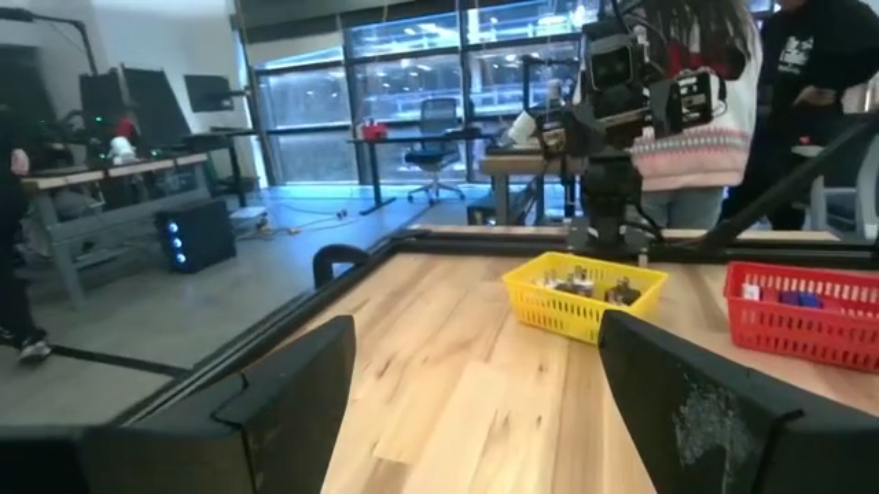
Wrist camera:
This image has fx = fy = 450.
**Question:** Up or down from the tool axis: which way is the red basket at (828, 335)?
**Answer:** down

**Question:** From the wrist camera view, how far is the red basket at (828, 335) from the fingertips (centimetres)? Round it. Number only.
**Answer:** 44

